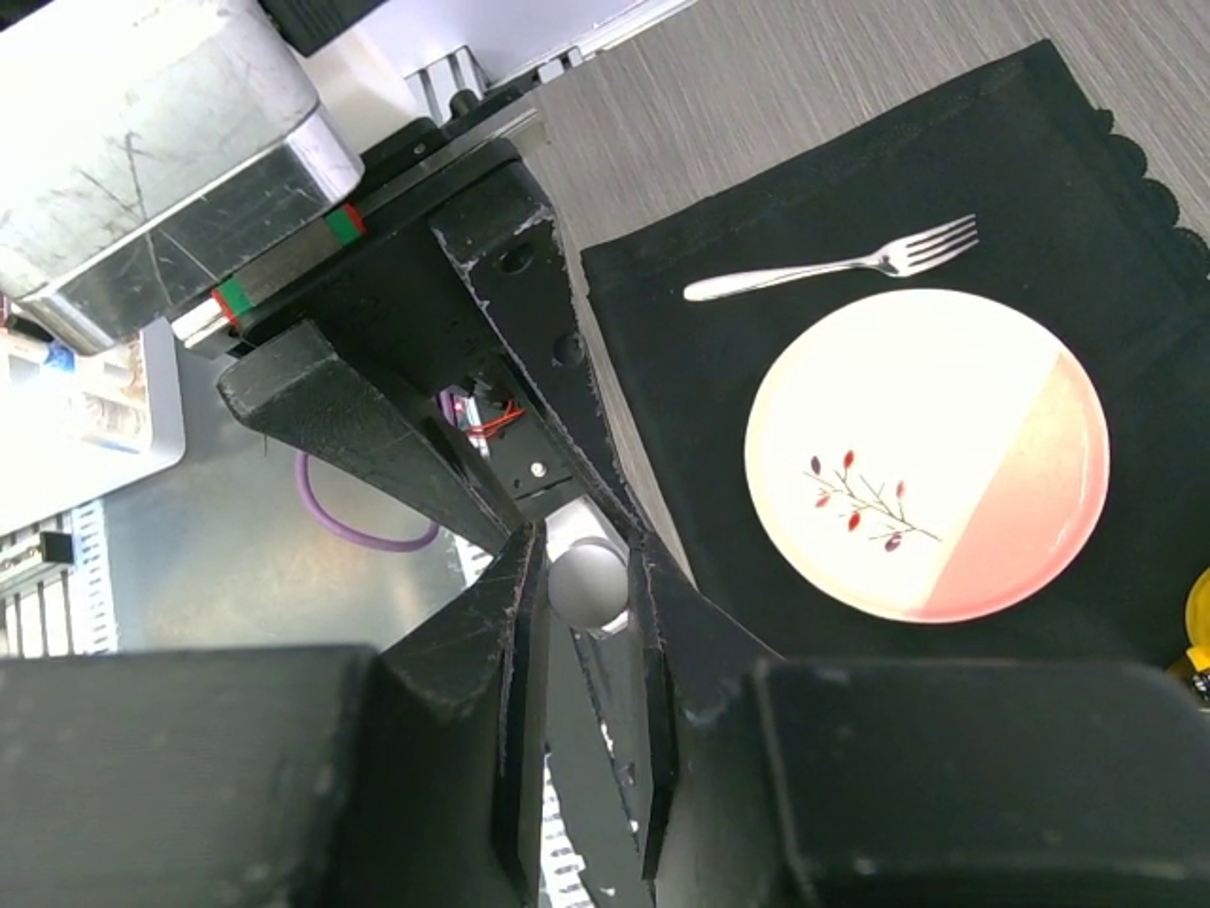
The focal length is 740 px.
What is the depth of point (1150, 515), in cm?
41.6
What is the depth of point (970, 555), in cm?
43.4
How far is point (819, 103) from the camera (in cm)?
53.5
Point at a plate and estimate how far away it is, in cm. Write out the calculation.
Location: (927, 445)
Endpoints: (927, 290), (927, 621)
Size in pixels = 621 − 290 = 331 px
Physical size ≈ 20.7 cm
Depth = focal length × physical size / size in pixels = 740 × 20.7 / 331 = 46.3 cm
